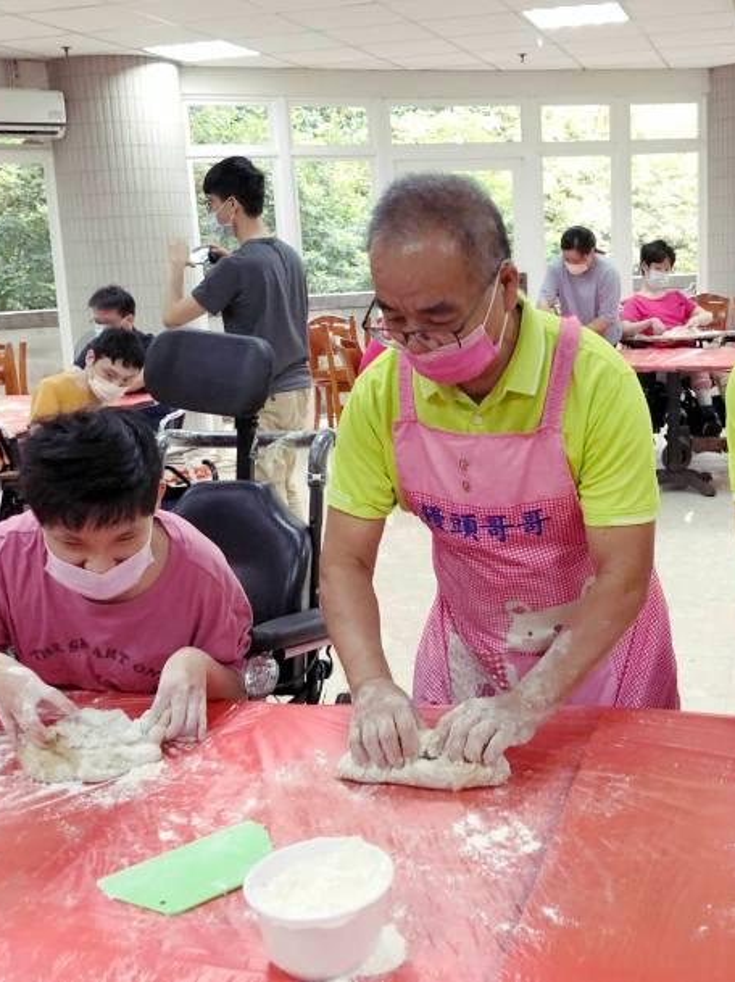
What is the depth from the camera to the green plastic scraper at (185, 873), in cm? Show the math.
Edges: (109, 897), (269, 833)
Real span across the line of sight ≈ 18.4 cm
Span in the image = √((269 - 109)² + (897 - 833)²) = 172 px
Focal length ≈ 1080 px
Distance = focal length × real span / span in the image = 1080 × 18.4 / 172 = 115.5 cm
